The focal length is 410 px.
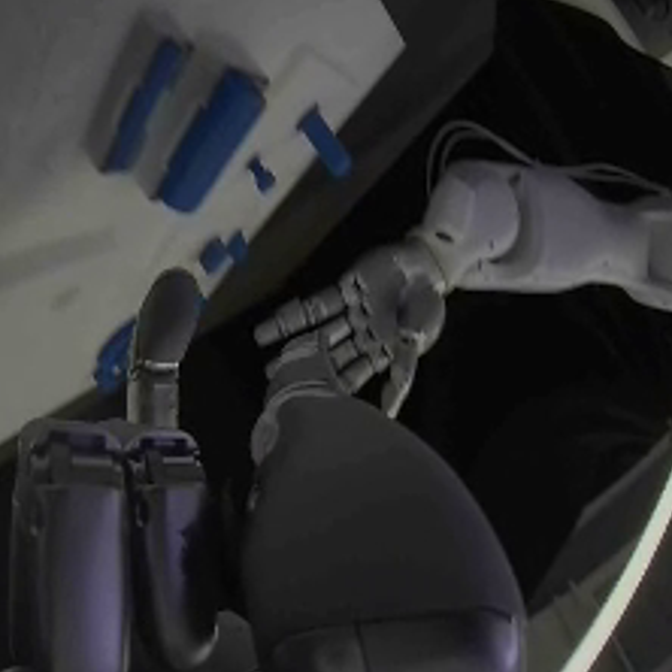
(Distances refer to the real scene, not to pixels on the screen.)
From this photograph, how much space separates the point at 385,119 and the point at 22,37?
18.90 inches

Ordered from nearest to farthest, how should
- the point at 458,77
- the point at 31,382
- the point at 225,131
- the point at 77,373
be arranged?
the point at 225,131 < the point at 31,382 < the point at 77,373 < the point at 458,77

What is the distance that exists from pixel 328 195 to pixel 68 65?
1.658 ft

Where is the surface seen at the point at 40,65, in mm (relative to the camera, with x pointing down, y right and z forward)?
(-77, -92, 101)

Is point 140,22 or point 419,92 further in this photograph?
point 419,92

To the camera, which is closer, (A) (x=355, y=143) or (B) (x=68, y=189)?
(B) (x=68, y=189)

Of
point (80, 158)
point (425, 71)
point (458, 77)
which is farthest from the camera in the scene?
point (458, 77)

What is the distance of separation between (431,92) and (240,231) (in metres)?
0.382

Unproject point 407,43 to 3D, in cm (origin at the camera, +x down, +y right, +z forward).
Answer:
(-22.3, 8.0, 36.7)

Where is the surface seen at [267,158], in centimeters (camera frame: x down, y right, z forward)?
(-11.3, -4.9, 31.2)

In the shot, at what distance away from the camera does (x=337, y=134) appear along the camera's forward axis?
415mm

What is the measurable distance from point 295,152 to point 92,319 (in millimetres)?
209

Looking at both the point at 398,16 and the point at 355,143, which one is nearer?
the point at 398,16

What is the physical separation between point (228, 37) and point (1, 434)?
329 millimetres

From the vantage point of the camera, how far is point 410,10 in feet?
1.026

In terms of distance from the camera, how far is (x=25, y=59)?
0.309 ft

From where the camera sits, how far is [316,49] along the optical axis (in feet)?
0.811

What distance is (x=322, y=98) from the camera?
309 mm

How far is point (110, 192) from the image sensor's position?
0.603ft

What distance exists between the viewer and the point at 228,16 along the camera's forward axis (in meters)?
0.163

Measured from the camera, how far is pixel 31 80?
0.334 feet

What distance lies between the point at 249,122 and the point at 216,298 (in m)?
0.387

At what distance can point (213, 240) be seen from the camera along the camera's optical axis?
34.1cm
